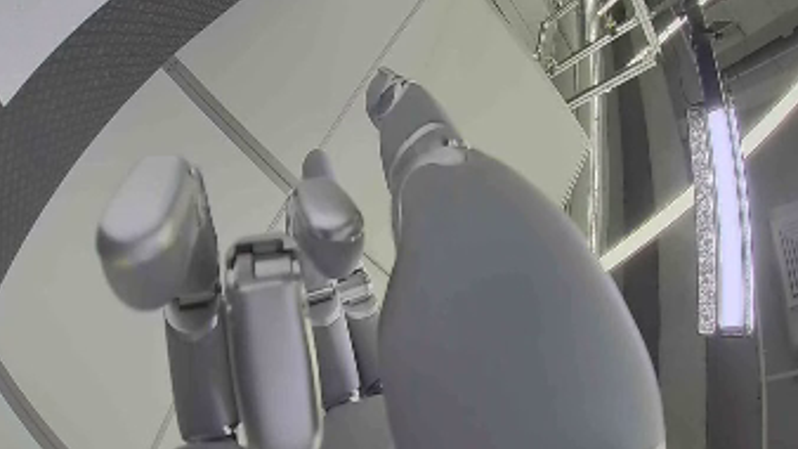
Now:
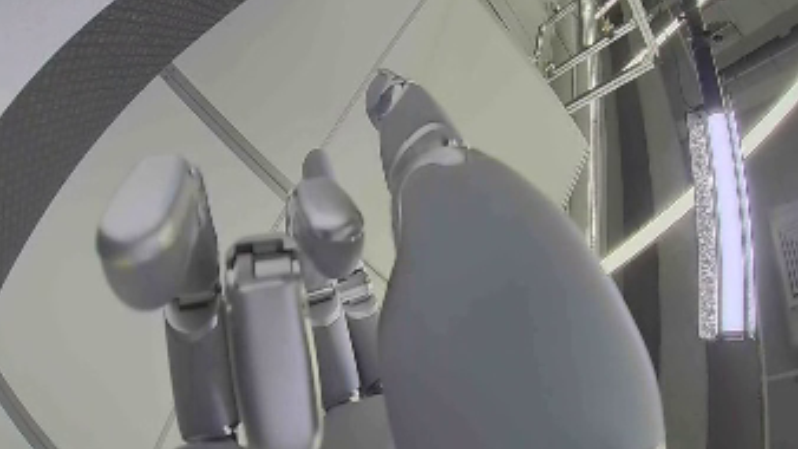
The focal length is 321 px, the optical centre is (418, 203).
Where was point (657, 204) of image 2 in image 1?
[658, 202]
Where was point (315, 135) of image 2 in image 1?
[316, 132]
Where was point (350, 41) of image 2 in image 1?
[353, 35]
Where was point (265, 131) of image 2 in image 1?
[267, 123]
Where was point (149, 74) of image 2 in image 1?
[155, 64]
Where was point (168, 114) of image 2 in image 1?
[172, 107]
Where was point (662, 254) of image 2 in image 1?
[662, 251]
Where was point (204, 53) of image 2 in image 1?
[208, 45]
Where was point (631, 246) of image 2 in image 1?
[631, 244]
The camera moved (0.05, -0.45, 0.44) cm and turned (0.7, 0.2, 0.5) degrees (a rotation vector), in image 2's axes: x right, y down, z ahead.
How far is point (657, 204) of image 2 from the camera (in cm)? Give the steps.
In image 1: (658, 202)
Lens distortion: too large to triangulate
Estimated depth ≈ 215.3 cm
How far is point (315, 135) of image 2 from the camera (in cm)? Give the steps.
In image 1: (316, 132)
Lens distortion: too large to triangulate
Estimated depth ≈ 101.7 cm
